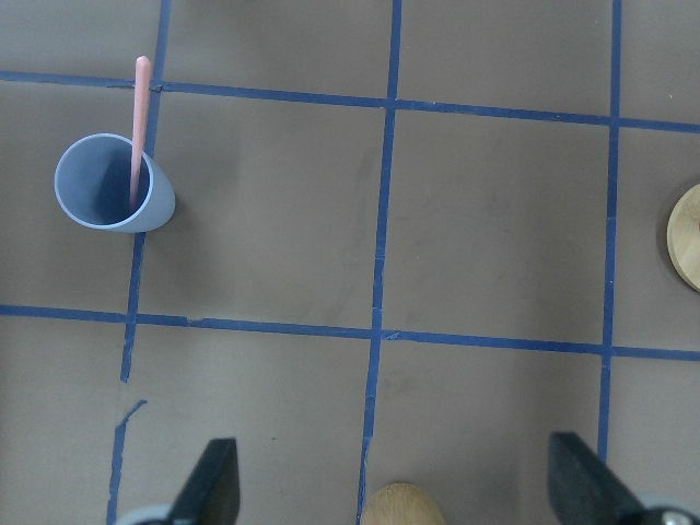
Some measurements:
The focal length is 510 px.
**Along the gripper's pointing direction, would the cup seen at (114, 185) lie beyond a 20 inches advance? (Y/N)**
N.

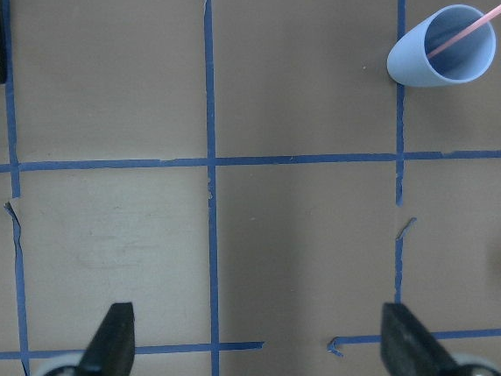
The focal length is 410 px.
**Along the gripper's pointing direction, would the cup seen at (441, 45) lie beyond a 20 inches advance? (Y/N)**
N.

